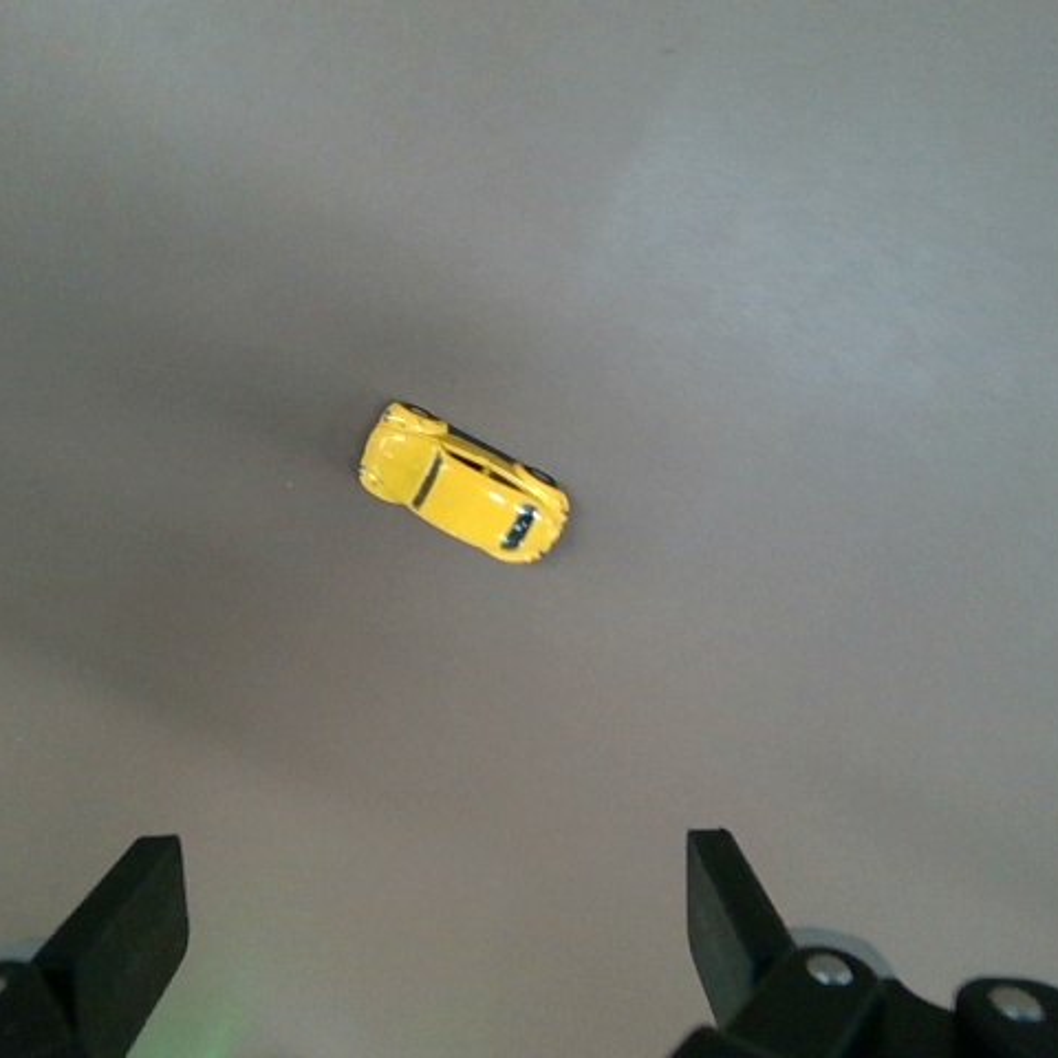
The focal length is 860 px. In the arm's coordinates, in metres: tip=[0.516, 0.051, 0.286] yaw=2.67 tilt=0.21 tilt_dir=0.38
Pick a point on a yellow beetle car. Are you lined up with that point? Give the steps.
Yellow beetle car: pixel (477, 494)
Where the gripper would land: (541, 514)
Error right in the picture: about -0.030 m
Error up in the picture: about 0.010 m
Picture right, in the arm's axes = (cos(yaw), sin(yaw)) = (cos(2.67), sin(2.67)) = (-0.891, 0.454)
Picture up, in the arm's axes = (-sin(yaw), cos(yaw)) = (-0.454, -0.891)
Move = error right * picture right + error up * picture up = -0.030 * (-0.891, 0.454) + 0.010 * (-0.454, -0.891) = (0.022, -0.023) m
New position = tip + move = (0.516, 0.051) + (0.022, -0.023) = (0.538, 0.028) m
Distance to move = sqrt(0.022^2 + (-0.023)^2) = 0.032 m
Lined up (within 0.02 m)? 0.032 >= 0.02, so no
